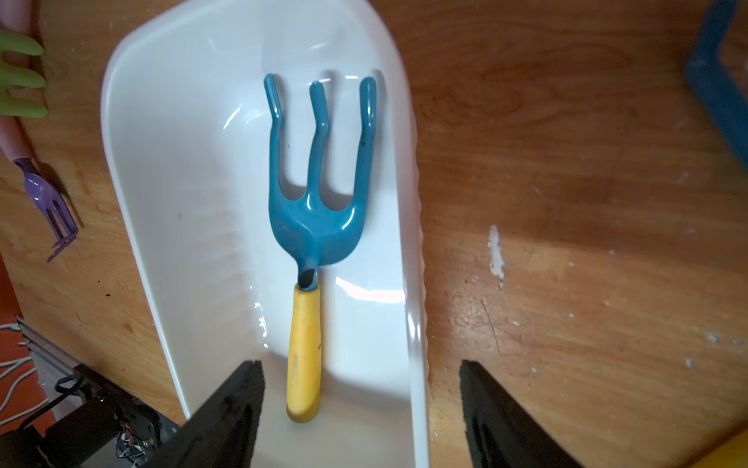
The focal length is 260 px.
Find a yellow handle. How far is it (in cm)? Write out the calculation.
Pixel: (305, 346)
Endpoints: (288, 354), (321, 355)
Span in the image = √((321 − 288)² + (355 − 354)²) = 33 px
Actual span ≈ 2.2 cm
Distance from the camera = focal length × actual span ÷ span in the image = 260 × 2.2 ÷ 33 = 17.3 cm
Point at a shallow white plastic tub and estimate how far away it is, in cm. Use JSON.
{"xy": [185, 114], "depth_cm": 16.3}
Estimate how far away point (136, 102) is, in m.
0.145
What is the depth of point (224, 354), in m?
0.197
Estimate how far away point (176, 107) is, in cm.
15.8
